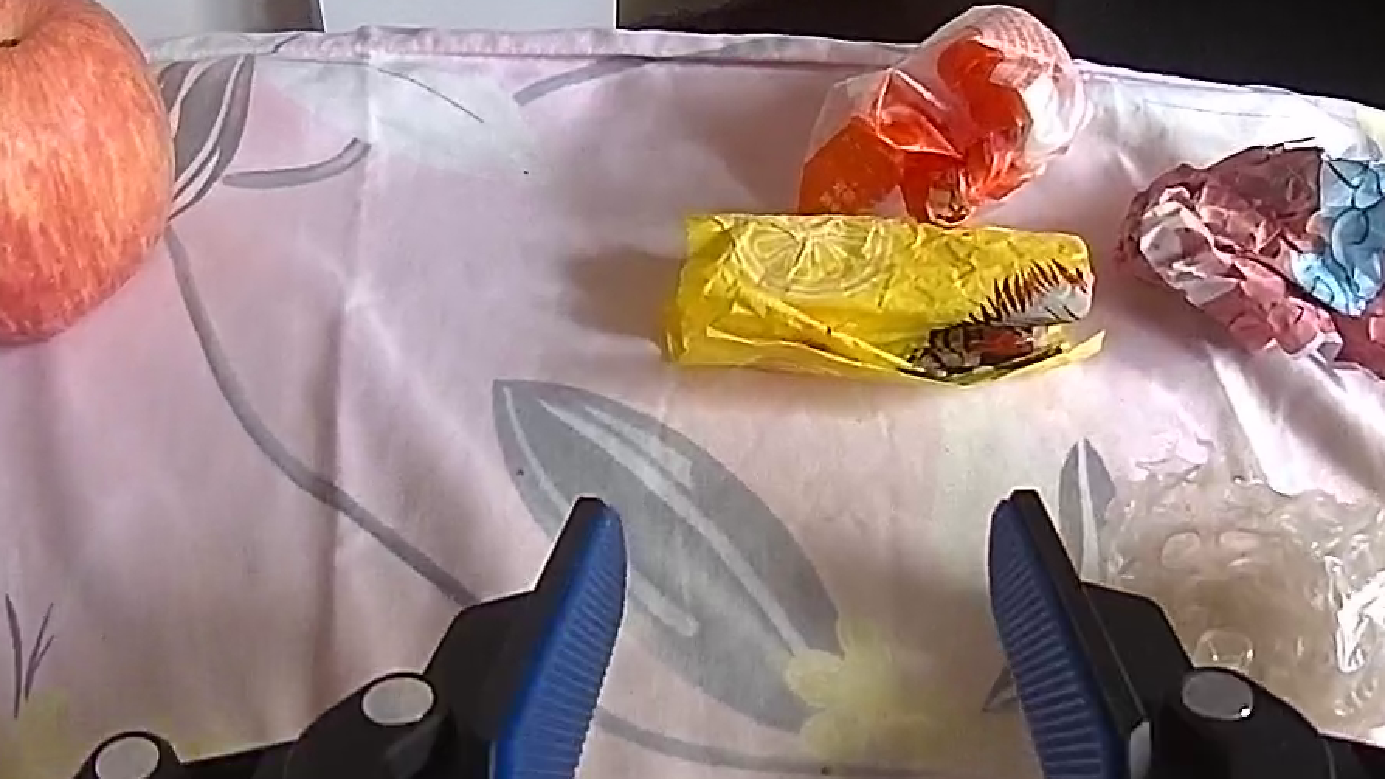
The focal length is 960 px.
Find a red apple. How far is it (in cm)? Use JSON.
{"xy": [24, 166], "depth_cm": 14.7}
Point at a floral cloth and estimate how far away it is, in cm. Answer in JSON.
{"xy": [326, 469], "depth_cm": 17.1}
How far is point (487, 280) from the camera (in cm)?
21.1
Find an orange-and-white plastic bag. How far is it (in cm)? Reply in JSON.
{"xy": [954, 135], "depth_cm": 21.2}
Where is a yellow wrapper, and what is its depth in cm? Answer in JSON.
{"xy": [877, 298], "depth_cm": 19.9}
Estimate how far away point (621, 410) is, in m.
0.195
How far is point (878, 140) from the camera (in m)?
0.209
